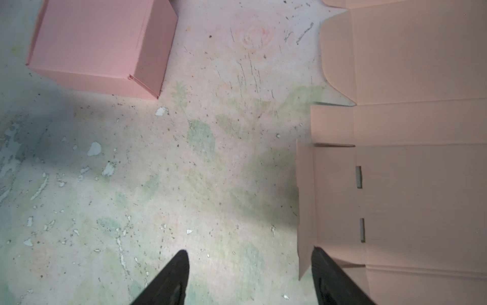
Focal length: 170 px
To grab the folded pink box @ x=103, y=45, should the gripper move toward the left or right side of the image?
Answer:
left
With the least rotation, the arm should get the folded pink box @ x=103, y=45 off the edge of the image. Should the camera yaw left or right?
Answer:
right
